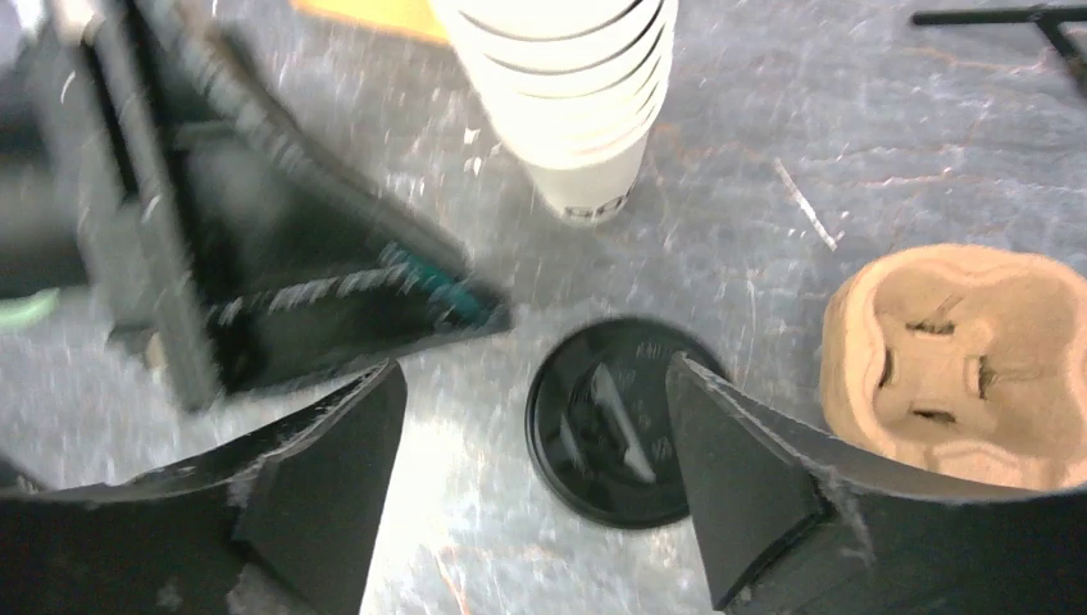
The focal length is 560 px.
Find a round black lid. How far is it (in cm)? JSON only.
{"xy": [597, 426], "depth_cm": 22.3}
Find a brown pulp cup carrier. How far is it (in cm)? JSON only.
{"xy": [953, 381], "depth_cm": 27.9}
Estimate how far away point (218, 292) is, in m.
0.136
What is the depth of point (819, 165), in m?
0.357
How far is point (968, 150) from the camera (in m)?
0.346
